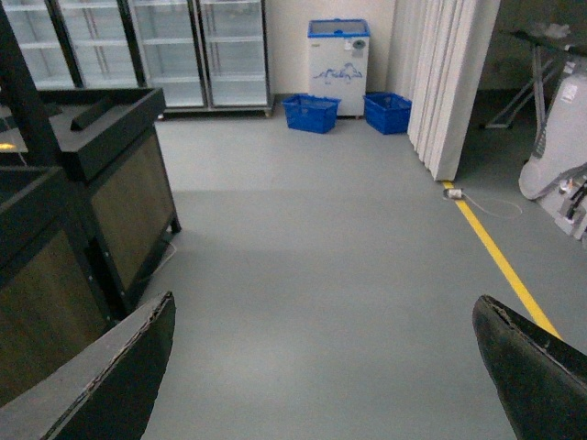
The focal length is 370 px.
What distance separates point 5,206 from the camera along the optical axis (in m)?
0.776

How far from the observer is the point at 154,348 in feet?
0.280

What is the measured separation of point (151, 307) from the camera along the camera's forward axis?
0.088 metres

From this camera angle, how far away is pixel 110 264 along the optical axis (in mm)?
1126

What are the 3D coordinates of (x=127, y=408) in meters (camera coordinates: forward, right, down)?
(0.076, -0.035, 0.039)

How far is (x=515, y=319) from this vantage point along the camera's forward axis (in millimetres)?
85

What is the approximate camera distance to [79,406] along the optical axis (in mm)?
62

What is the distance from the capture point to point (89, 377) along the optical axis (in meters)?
0.067

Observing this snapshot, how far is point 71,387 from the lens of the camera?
0.065 metres

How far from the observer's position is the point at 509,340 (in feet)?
0.275

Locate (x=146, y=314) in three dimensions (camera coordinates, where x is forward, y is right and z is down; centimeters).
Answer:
(8.6, -3.5, 2.1)

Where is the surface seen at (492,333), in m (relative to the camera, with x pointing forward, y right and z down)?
(0.091, 0.050, 0.027)
